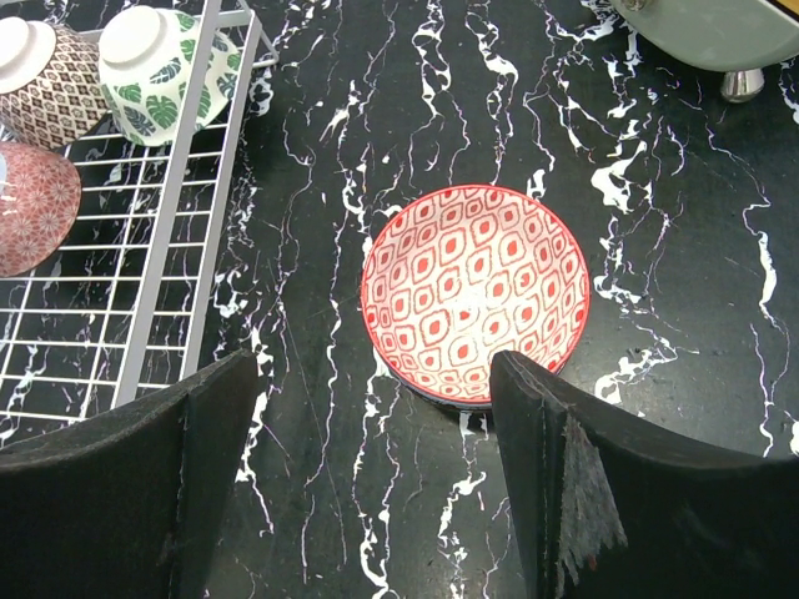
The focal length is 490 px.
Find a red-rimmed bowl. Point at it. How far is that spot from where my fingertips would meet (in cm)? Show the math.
Where the fingertips would meet: pixel (373, 359), depth ≈ 14.9 cm
Red-rimmed bowl: pixel (476, 273), depth ≈ 30.5 cm
Ahead = object depth - fingertip depth = 30.5 - 14.9 = 15.6 cm
Right of the fingertips ≈ 5.5 cm
Down from the fingertips ≈ -3.5 cm
Total distance = √(ahead² + right² + down²) = √(15.6² + 5.5² + (-3.5)²) = 16.9 cm
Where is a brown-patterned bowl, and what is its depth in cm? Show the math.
Location: (51, 94)
Edges: (54, 26), (54, 147)
Size in pixels = 147 - 26 = 121 px
Actual size ≈ 9.7 cm
Distance = focal length · actual size / size in pixels = 490 · 9.7 / 121 = 39.3 cm
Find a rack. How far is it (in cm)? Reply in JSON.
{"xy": [101, 325], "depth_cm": 41.7}
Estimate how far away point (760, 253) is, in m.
0.312
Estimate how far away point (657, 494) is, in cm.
5.9
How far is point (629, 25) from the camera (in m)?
0.384
